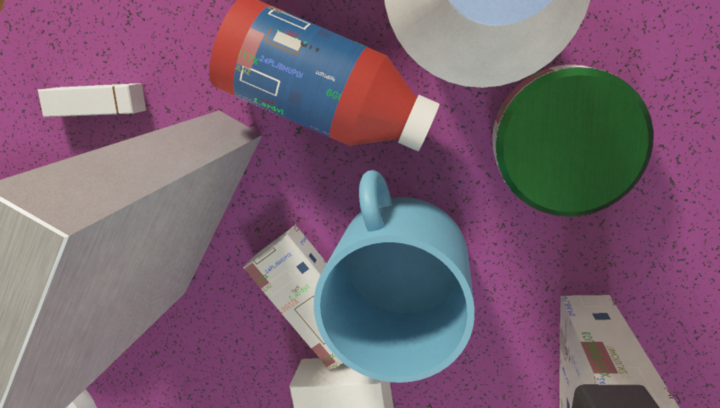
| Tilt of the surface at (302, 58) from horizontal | 24° |
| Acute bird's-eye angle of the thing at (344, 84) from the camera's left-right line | 22° |
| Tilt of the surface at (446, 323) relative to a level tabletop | 89° |
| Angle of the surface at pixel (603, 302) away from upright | 0° |
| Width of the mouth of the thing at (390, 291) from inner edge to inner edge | 3 inches |
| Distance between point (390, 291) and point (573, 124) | 6 inches |
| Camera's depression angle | 72° |
